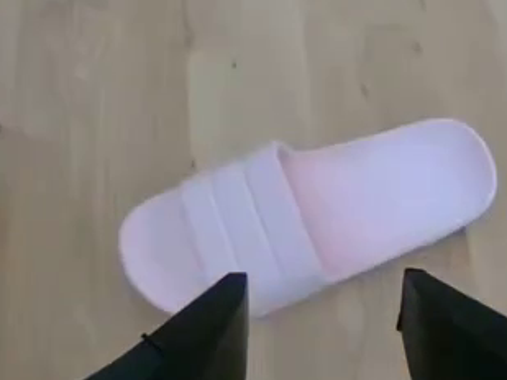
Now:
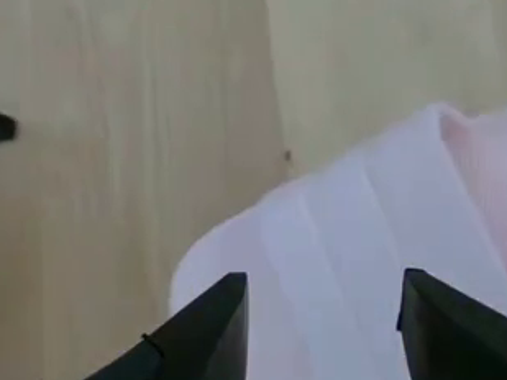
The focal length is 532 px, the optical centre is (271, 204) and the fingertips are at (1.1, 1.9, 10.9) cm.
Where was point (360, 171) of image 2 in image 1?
[240, 174]
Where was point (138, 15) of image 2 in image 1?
[100, 66]
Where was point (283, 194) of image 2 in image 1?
[196, 177]
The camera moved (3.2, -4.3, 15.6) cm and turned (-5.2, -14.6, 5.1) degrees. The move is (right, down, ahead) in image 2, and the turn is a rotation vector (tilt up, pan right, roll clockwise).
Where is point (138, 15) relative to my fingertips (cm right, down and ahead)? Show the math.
In image 1: (100, 66)
Lens distortion: small
With the camera's turn undone = (100, 66) rotated by (5.2, 14.6, -5.1) degrees = (225, 31)
Disparity in x = 225 - 138 = 87 px
Pixels from centre = 225 - 271 = -46 px
Depth = (focal length · move right - pixels from centre · move ahead) / disparity = (532 · 3.2 - (-46) · 15.6) / 87 = (1702.4 - (-717.6)) / 87 = 2420 / 87 = 27.8 cm
Right of the camera = (x - centre x) · depth / focal length = (138 - 271) · 27.8 / 532 = -7.0 cm
Down from the camera = (y - centre y) · depth / focal length = (15 - 204) · 27.8 / 532 = -9.9 cm
Offset = (right, down, depth) - fingertips = (-7.0, -9.9, 27.8) - (1.1, 1.9, 10.9) = (-8.1, -11.8, 16.9) cm
If I closed now, would that point be between the fingertips? no
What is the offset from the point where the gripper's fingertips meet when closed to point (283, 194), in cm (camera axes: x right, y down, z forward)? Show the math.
In image 1: (196, 177)
Lens distortion: small
With the camera's turn undone = (196, 177) rotated by (5.2, 14.6, -5.1) degrees = (328, 129)
Disparity in y = 129 - 194 = -65 px
Pixels from centre = 129 - 204 = -75 px
Depth = (focal length · move down - pixels from centre · move ahead) / disparity = (532 · (-4.3) - (-75) · 15.6) / (-65) = (-2287.6 - (-1170)) / (-65) = -1117.6 / (-65) = 17.2 cm
Right of the camera = (x - centre x) · depth / focal length = (283 - 271) · 17.2 / 532 = 0.4 cm
Down from the camera = (y - centre y) · depth / focal length = (194 - 204) · 17.2 / 532 = -0.3 cm
Offset = (right, down, depth) - fingertips = (0.4, -0.3, 17.2) - (1.1, 1.9, 10.9) = (-0.7, -2.2, 6.3) cm
If I closed now, would that point be between the fingertips? no
